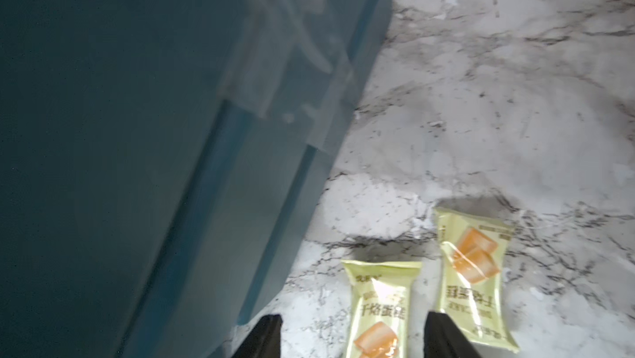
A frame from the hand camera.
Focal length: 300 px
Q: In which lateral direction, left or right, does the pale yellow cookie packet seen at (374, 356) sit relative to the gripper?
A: right
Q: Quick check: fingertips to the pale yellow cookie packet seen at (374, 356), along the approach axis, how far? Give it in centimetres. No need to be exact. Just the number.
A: 6
